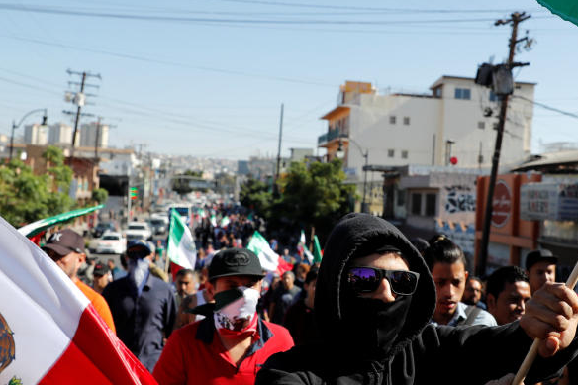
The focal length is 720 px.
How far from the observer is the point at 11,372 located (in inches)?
106

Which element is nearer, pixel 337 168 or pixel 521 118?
pixel 337 168

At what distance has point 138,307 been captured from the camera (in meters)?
7.30

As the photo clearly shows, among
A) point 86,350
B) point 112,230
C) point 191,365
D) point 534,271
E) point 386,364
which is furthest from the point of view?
point 112,230

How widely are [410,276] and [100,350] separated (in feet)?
4.21

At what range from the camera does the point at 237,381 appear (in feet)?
13.0

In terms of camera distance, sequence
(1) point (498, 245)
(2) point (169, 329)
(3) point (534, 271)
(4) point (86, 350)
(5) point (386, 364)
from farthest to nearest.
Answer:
(1) point (498, 245) → (2) point (169, 329) → (3) point (534, 271) → (4) point (86, 350) → (5) point (386, 364)

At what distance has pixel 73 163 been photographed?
69.9m

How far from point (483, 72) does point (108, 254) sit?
2699 centimetres

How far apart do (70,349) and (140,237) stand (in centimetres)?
4497

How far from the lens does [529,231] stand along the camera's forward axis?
2776 cm

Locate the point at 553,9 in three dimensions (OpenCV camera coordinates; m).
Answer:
(0.74, -0.51, 1.98)

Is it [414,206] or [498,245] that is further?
[414,206]

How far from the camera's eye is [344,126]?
72.5 metres

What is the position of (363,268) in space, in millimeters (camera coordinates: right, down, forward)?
(230, 234, 2209)

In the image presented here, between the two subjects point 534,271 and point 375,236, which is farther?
point 534,271

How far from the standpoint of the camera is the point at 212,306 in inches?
167

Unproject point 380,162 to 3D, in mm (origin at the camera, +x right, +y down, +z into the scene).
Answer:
(8922, -2885, 70018)

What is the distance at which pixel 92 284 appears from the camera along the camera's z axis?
33.6 feet

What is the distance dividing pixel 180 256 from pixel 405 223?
102ft

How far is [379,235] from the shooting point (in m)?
2.23

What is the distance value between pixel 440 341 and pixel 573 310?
58cm

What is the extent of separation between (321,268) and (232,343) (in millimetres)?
2009
